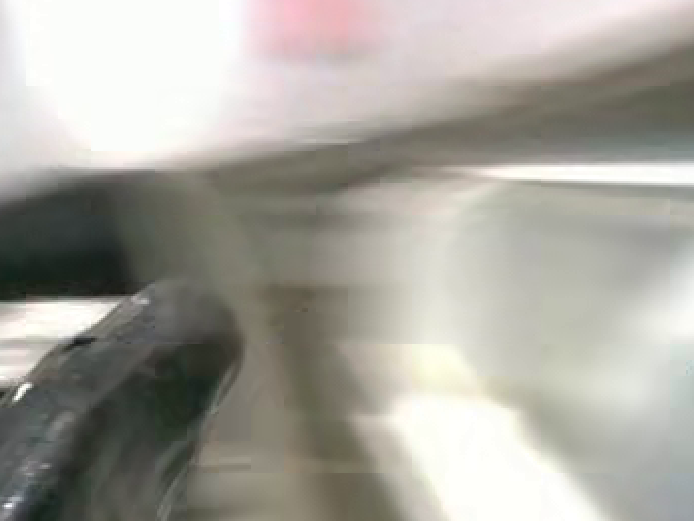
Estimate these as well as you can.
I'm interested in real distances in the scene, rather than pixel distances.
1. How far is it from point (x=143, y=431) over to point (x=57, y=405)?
Around 0.009 m.
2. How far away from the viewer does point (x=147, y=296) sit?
Around 0.100 m.
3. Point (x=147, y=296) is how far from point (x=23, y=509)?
Around 0.042 m.
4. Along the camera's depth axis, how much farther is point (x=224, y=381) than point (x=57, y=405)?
Around 0.030 m.
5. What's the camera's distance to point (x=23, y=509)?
Around 0.061 m.
